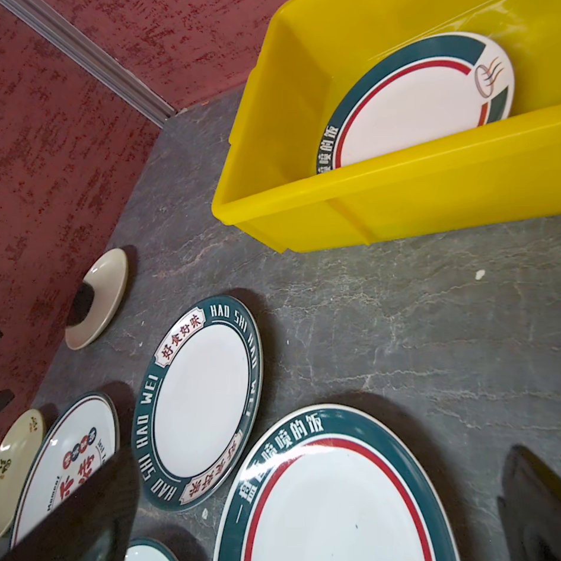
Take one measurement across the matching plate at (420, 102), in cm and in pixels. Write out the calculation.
True span ≈ 17.0 cm
Edges: (330, 119), (511, 64)
Span in pixels = √((511 − 330)² + (119 − 64)²) = 189 px
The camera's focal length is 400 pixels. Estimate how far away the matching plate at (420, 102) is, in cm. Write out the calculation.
Depth = focal length × true span ÷ span in pixels = 400 × 17.0 ÷ 189 = 36.0 cm
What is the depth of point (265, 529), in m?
0.29
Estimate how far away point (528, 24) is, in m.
0.33
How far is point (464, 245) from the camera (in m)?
0.29
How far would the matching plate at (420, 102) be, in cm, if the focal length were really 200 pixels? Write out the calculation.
Depth = focal length × true span ÷ span in pixels = 200 × 17.0 ÷ 189 = 18.0 cm
